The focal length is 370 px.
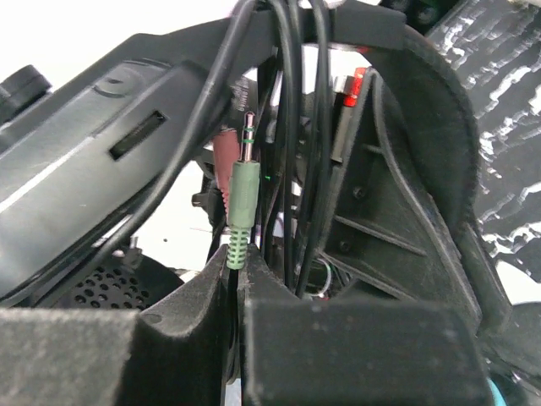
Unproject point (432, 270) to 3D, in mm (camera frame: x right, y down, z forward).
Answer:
(69, 29, 159)

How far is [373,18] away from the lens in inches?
4.34

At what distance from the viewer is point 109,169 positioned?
0.309 feet

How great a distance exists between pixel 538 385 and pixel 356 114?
1.255 feet

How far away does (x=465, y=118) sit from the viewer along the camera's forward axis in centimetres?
13.9

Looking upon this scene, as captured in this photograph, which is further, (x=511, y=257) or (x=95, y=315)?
(x=511, y=257)

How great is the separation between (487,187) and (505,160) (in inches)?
1.55

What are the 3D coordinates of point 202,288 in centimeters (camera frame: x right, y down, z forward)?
(-1.8, 2.3, 9.7)

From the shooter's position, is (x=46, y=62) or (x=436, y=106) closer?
(x=436, y=106)

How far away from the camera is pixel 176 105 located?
10.2 centimetres

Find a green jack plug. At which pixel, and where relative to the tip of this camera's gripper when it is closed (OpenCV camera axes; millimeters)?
(241, 211), offset (4, -16, -30)

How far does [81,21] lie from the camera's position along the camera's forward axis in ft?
1.836

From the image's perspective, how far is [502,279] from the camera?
0.431 meters

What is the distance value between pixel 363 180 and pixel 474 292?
0.070m

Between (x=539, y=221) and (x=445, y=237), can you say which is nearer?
(x=445, y=237)

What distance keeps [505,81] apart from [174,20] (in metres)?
0.496

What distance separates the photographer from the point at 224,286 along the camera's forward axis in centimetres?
11.9

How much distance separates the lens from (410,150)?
6.68 inches
